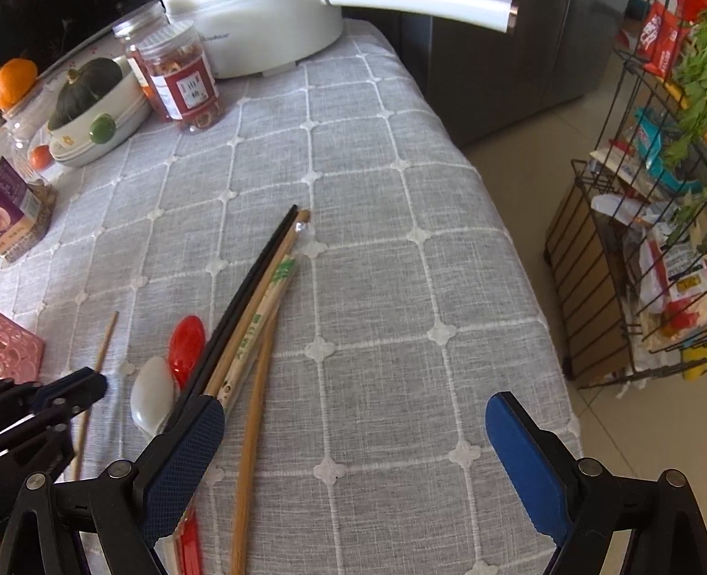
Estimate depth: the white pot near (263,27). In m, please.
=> It's 0.285 metres away.
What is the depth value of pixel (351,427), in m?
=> Approximately 0.175 metres.
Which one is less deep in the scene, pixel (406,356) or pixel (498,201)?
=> The nearer one is pixel (406,356).
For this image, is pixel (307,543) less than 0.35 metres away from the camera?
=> yep
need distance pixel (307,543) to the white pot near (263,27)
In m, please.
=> The distance is about 0.453 metres.
